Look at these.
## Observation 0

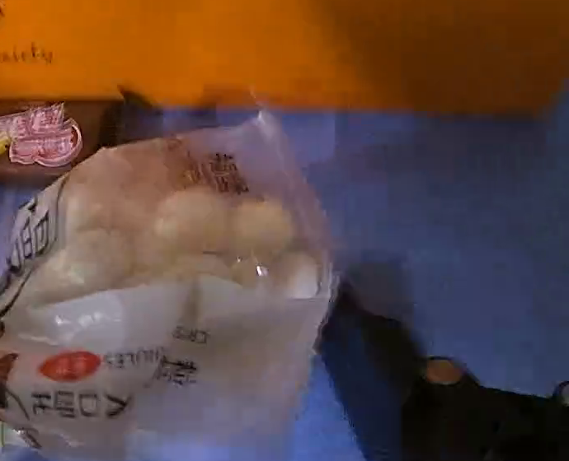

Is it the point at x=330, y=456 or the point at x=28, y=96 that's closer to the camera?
the point at x=330, y=456
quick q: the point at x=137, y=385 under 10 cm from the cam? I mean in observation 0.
yes
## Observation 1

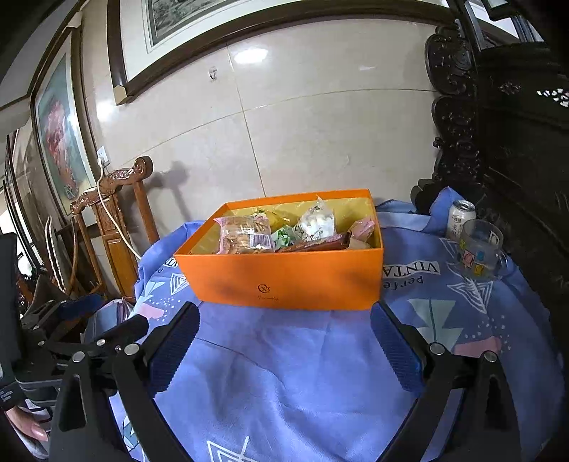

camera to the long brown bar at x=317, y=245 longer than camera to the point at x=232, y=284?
no
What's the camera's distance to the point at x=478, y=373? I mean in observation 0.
12.2 cm
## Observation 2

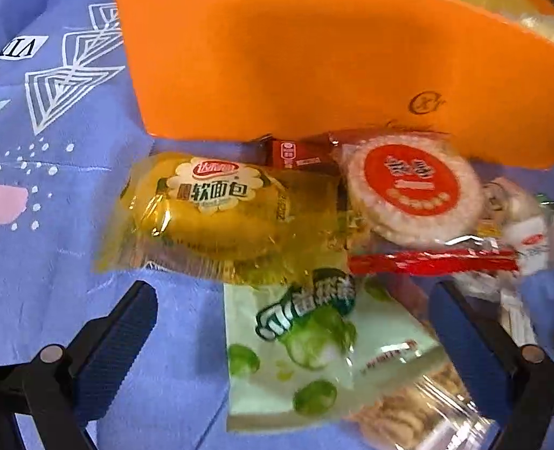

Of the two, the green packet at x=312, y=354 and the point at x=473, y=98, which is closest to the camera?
the green packet at x=312, y=354
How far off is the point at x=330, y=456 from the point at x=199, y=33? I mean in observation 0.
10.8 cm
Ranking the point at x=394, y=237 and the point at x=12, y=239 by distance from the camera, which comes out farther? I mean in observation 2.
the point at x=12, y=239
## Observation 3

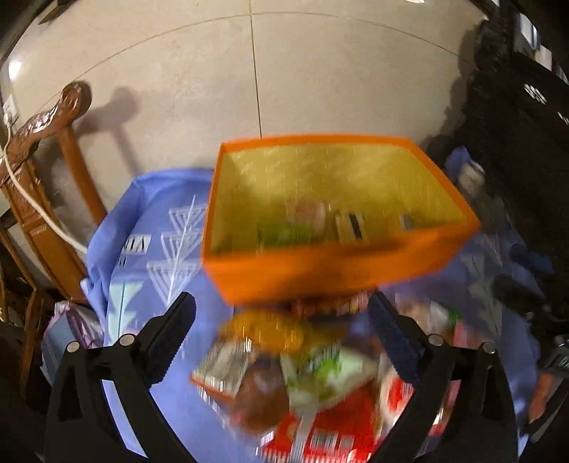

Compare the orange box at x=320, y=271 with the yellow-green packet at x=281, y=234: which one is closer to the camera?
the orange box
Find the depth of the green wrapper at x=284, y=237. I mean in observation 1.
38.0 cm
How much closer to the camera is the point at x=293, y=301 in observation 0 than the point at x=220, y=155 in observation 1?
46.1 cm
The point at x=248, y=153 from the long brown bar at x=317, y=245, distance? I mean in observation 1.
37.3 cm
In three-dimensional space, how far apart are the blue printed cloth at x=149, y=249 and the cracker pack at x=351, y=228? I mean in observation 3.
33.4 cm
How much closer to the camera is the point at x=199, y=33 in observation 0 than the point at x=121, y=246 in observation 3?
20.8 cm
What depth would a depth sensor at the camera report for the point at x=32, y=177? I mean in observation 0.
12.7 cm
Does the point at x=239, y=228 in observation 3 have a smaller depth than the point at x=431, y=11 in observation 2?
no
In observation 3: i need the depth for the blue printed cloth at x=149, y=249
33.0 cm
